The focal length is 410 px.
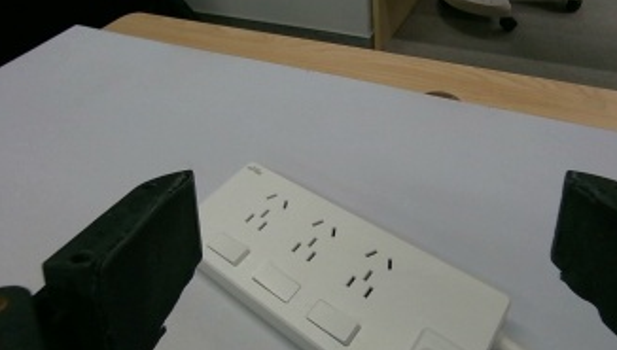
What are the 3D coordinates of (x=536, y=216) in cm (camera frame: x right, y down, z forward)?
(16.6, 3.0, 28.8)

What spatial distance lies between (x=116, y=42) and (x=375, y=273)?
50.7 cm

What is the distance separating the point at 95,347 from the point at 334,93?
1.254ft

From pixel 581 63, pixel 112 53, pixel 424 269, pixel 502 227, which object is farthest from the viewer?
pixel 581 63

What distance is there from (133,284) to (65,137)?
0.430 meters

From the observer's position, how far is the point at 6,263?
1.080 ft

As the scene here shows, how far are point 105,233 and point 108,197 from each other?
12.77 inches

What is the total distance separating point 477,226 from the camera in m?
0.291

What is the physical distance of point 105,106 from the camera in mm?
467

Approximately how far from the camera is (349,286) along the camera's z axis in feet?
0.809

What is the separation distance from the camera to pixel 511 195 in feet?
0.999

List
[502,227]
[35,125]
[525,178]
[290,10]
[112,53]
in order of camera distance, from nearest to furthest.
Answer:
[502,227] < [525,178] < [35,125] < [112,53] < [290,10]

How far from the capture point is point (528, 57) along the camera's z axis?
1.420m

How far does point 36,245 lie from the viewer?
338 mm

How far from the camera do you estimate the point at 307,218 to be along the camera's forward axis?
11.28 inches

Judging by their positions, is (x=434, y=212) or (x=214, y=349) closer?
(x=214, y=349)

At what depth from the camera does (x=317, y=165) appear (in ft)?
1.170

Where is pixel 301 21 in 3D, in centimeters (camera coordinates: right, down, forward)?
(-2.3, -60.4, 160.2)

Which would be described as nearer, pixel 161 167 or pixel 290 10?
pixel 161 167

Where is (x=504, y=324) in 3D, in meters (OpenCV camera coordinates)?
(0.118, 0.090, 0.241)

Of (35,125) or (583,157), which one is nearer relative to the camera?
(583,157)

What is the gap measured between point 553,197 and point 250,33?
17.79 inches

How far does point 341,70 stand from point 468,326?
34.4cm
